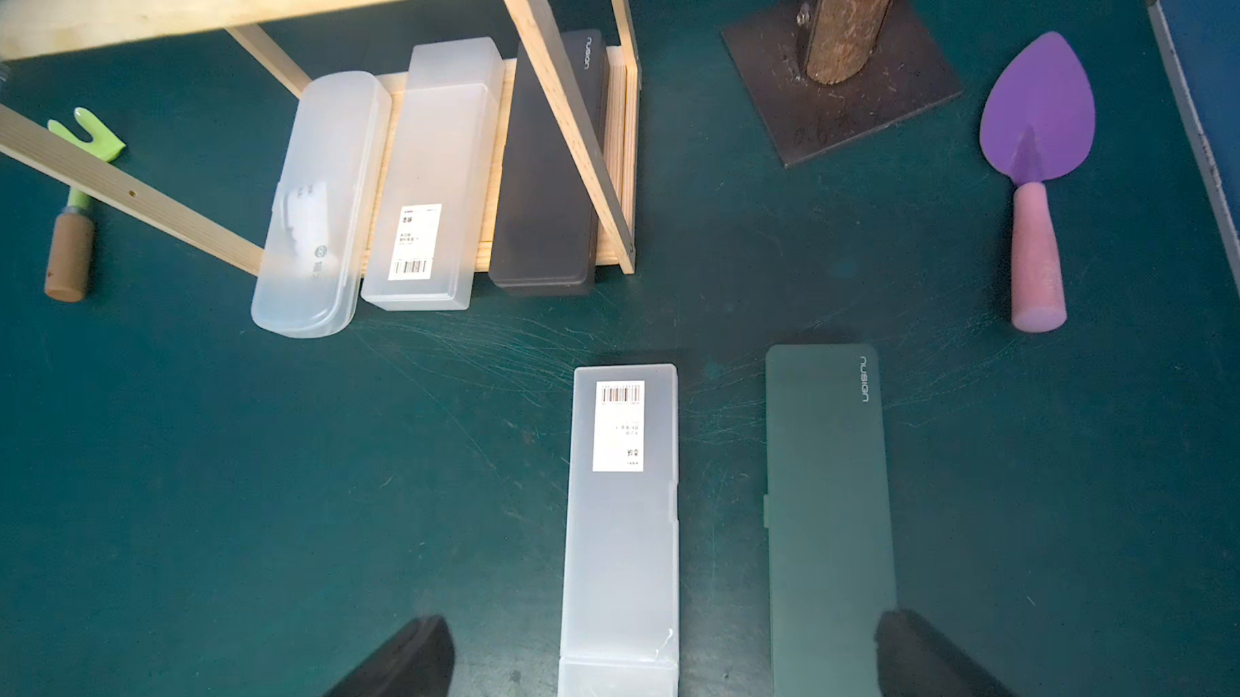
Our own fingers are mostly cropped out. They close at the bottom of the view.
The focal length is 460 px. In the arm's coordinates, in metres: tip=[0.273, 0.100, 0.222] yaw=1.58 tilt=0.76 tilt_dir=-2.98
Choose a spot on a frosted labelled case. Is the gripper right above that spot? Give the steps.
Frosted labelled case: at (620, 635)
Spot straight below the gripper: (702, 572)
Gap right in the picture ≈ -0.048 m
Gap up in the picture ≈ -0.033 m
Picture right, in the arm's axes = (cos(yaw), sin(yaw)) = (cos(1.58), sin(1.58)) = (-0.009, 1.000)
Picture up, in the arm's axes = (-sin(yaw), cos(yaw)) = (-1.000, -0.009)
Move = gap right · picture right + gap up · picture up = -0.048 · (-0.009, 1.000) + (-0.033) · (-1.000, -0.009) = (0.033, -0.048) m
Goal = tip + move = (0.273, 0.100) + (0.033, -0.048) = (0.306, 0.052) m
Length of the move = √(0.033² + (-0.048)²) = 0.058 m
Lined up (within 0.02 m)? 0.058 ≥ 0.02, so no
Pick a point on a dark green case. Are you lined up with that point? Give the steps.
Dark green case: at (825, 501)
Spot straight below the gripper: (702, 572)
Gap right in the picture ≈ 0.076 m
Gap up in the picture ≈ 0.040 m
Picture right, in the arm's axes = (cos(yaw), sin(yaw)) = (cos(1.58), sin(1.58)) = (-0.009, 1.000)
Picture up, in the arm's axes = (-sin(yaw), cos(yaw)) = (-1.000, -0.009)
Move = gap right · picture right + gap up · picture up = 0.076 · (-0.009, 1.000) + 0.040 · (-1.000, -0.009) = (-0.041, 0.076) m
Goal = tip + move = (0.273, 0.100) + (-0.041, 0.076) = (0.232, 0.176) m
Length of the move = √((-0.041)² + 0.076²) = 0.086 m
Lined up (within 0.02 m)? 0.086 ≥ 0.02, so no
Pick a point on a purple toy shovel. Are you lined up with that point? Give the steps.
Purple toy shovel: at (1039, 114)
Spot straight below the gripper: (702, 572)
Gap right in the picture ≈ 0.251 m
Gap up in the picture ≈ 0.295 m
Picture right, in the arm's axes = (cos(yaw), sin(yaw)) = (cos(1.58), sin(1.58)) = (-0.009, 1.000)
Picture up, in the arm's axes = (-sin(yaw), cos(yaw)) = (-1.000, -0.009)
Move = gap right · picture right + gap up · picture up = 0.251 · (-0.009, 1.000) + 0.295 · (-1.000, -0.009) = (-0.297, 0.248) m
Goal = tip + move = (0.273, 0.100) + (-0.297, 0.248) = (-0.024, 0.348) m
Length of the move = √((-0.297)² + 0.248²) = 0.387 m
Lined up (within 0.02 m)? 0.387 ≥ 0.02, so no
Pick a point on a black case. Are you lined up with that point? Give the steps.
Black case: at (542, 251)
Spot straight below the gripper: (702, 572)
Gap right in the picture ≈ -0.104 m
Gap up in the picture ≈ 0.197 m
Picture right, in the arm's axes = (cos(yaw), sin(yaw)) = (cos(1.58), sin(1.58)) = (-0.009, 1.000)
Picture up, in the arm's axes = (-sin(yaw), cos(yaw)) = (-1.000, -0.009)
Move = gap right · picture right + gap up · picture up = -0.104 · (-0.009, 1.000) + 0.197 · (-1.000, -0.009) = (-0.196, -0.106) m
Goal = tip + move = (0.273, 0.100) + (-0.196, -0.106) = (0.077, -0.006) m
Length of the move = √((-0.196)² + (-0.106)²) = 0.223 m
Lined up (within 0.02 m)? 0.223 ≥ 0.02, so no
